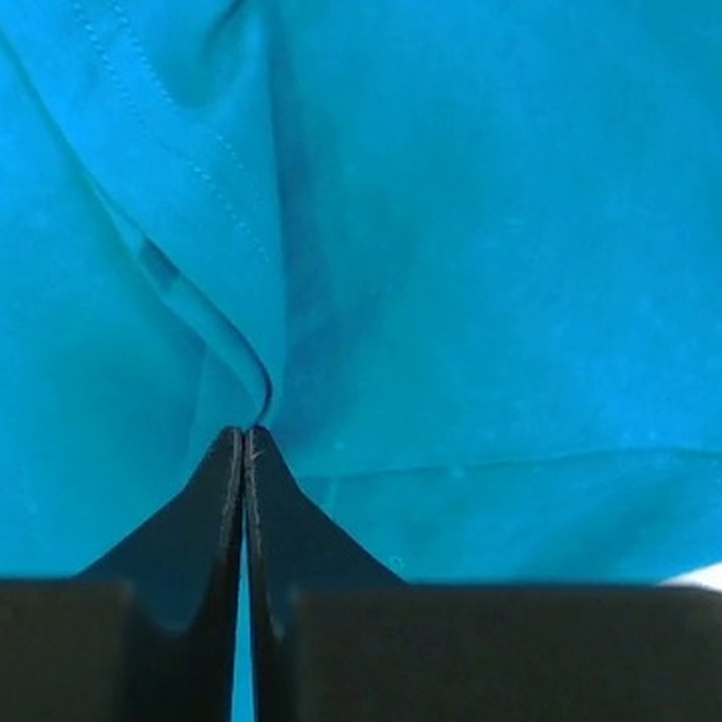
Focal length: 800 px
Q1. Exercise: find the lateral displacement from the fingertips to the teal cloth at pixel column 466, row 170. Answer in a sentence.
A1. The lateral shift required before the jaws line up with the teal cloth at pixel column 466, row 170 is 43 millimetres right.

Q2. how far do I still have to push forward to be even with the teal cloth at pixel column 466, row 170
Answer in a sentence.
A2. Counting only the direction the gripper points, the teal cloth at pixel column 466, row 170 is ahead of the jaw tips by 44 millimetres.

